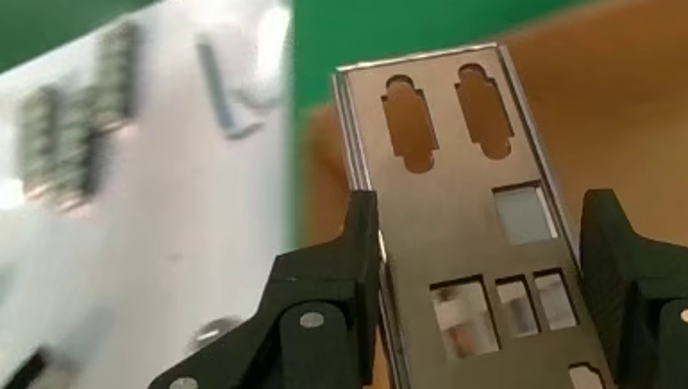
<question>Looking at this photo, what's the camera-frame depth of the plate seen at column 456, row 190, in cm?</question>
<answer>The camera is 17.0 centimetres from the plate seen at column 456, row 190.</answer>
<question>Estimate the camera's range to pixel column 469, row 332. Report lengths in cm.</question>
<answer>15.1 centimetres from the camera.</answer>
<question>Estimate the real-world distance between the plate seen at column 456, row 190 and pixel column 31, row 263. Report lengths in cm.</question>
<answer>Close to 51.7 centimetres.</answer>
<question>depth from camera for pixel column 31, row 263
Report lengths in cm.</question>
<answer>61.4 centimetres from the camera.</answer>
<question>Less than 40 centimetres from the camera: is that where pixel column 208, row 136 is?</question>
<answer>nope</answer>
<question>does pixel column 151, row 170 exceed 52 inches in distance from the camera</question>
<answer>nope</answer>
